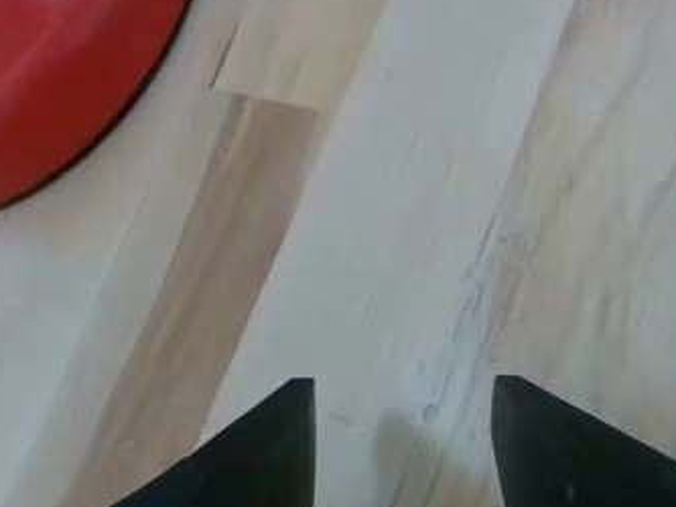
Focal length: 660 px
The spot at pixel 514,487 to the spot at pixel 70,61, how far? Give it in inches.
Approx. 5.7 in.
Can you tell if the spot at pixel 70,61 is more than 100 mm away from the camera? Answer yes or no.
Yes.
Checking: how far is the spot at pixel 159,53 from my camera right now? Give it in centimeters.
Approx. 18.5 cm.
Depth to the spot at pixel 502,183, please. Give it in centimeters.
Approx. 13.7 cm.
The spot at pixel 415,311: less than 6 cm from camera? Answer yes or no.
No.
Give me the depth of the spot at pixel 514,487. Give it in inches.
Approx. 3.6 in.
